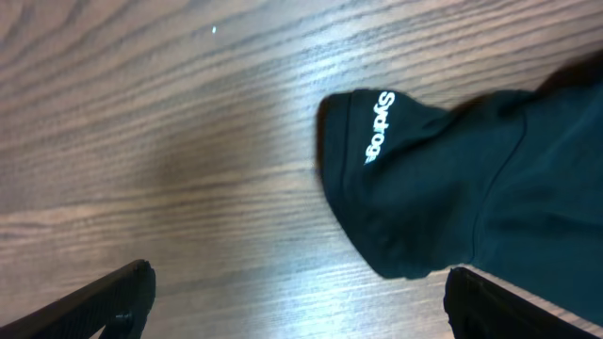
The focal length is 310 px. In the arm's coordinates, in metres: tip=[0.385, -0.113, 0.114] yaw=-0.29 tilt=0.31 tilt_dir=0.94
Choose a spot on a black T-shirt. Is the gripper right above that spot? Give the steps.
Black T-shirt: at (467, 187)
Going straight down, the gripper lands at: (283, 190)
Error right in the image ~ 0.133 m
Error up in the image ~ 0.001 m
Image right, in the arm's axes = (cos(yaw), sin(yaw)) = (cos(-0.29), sin(-0.29)) = (0.958, -0.286)
Image up, in the arm's axes = (-sin(yaw), cos(yaw)) = (0.286, 0.958)
Move = error right * image right + error up * image up = 0.133 * (0.958, -0.286) + 0.001 * (0.286, 0.958) = (0.128, -0.037) m
Goal = tip + move = (0.385, -0.113) + (0.128, -0.037) = (0.513, -0.150) m
Distance to move = sqrt(0.128**2 + (-0.037)**2) = 0.133 m
Lined up (within 0.02 m)? 0.133 >= 0.02, so no
